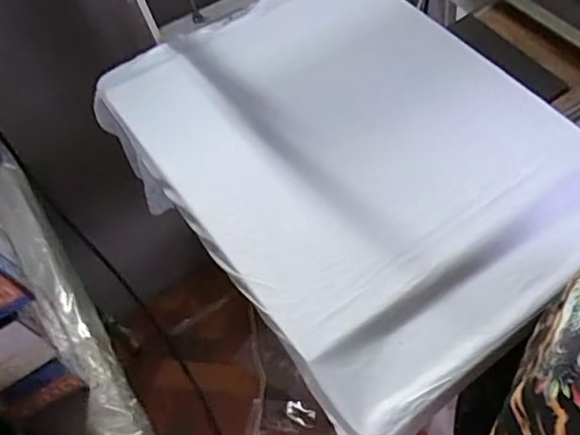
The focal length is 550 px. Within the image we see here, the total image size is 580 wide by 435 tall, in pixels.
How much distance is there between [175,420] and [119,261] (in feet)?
1.437

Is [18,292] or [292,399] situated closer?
[18,292]

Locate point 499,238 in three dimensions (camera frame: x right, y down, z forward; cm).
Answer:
(22.0, 2.2, 54.9)

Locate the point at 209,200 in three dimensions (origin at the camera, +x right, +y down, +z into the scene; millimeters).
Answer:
(-84, -17, 623)

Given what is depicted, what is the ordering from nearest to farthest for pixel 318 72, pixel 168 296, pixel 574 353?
pixel 574 353
pixel 318 72
pixel 168 296

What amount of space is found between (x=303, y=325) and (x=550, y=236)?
276 mm

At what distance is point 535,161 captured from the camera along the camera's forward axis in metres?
0.593

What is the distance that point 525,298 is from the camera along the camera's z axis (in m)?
0.515

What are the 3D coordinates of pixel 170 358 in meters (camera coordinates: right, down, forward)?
(-0.310, 0.380, 1.519)

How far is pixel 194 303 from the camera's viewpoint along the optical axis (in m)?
1.620

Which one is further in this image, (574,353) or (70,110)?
(70,110)

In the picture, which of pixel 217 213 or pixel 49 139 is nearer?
pixel 217 213

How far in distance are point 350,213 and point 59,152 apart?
0.848m

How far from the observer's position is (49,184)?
130.7cm

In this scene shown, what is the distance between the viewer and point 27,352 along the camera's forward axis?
1.950 ft

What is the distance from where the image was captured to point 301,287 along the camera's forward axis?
1.794ft

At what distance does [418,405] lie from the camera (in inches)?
18.66

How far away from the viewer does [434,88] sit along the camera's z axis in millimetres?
700

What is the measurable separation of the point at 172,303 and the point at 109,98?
0.926 metres

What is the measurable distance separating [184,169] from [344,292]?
24.0 cm

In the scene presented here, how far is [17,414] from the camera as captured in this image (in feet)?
2.035

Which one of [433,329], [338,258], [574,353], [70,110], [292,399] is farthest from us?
[292,399]

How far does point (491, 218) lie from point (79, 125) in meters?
0.922
